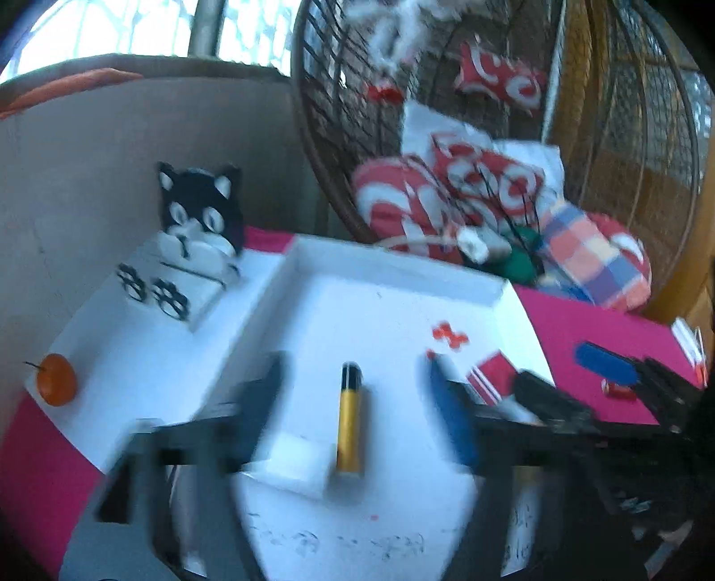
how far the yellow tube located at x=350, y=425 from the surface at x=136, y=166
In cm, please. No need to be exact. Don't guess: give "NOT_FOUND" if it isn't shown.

37 centimeters

